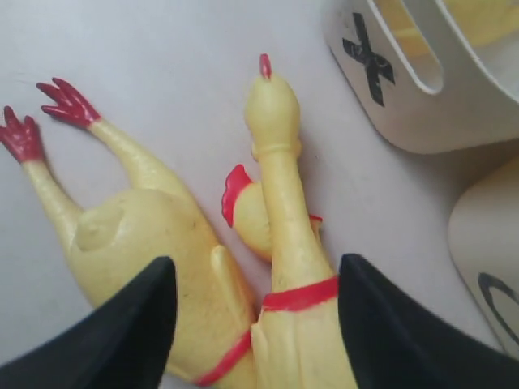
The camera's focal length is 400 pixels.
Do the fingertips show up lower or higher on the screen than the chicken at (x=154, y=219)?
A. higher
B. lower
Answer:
B. lower
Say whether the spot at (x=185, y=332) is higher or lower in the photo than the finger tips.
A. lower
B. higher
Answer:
A. lower
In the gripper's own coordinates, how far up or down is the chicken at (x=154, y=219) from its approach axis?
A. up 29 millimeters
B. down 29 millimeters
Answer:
B. down 29 millimeters
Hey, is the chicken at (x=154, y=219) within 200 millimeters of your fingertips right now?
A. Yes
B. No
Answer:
A. Yes
